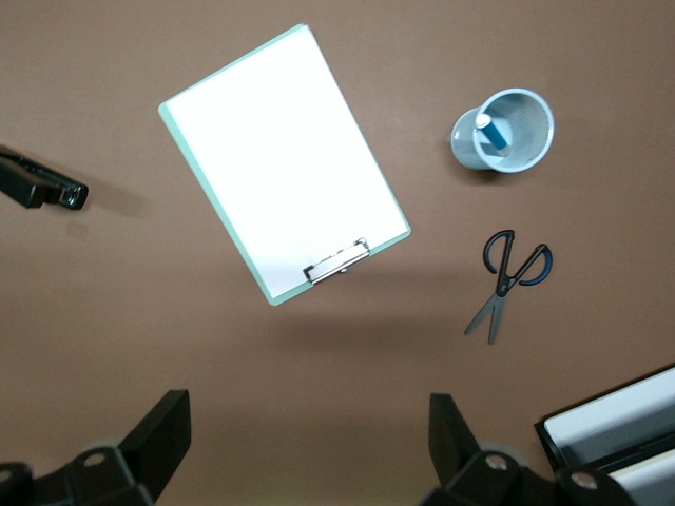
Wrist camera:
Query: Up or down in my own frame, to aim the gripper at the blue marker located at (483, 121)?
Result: up
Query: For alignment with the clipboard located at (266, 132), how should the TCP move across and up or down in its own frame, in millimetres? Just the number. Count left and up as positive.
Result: (+83, +177)
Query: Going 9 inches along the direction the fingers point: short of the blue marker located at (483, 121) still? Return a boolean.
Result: true
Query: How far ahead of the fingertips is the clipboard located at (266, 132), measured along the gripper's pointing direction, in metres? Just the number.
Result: 0.399
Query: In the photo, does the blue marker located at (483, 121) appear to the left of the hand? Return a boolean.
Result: false
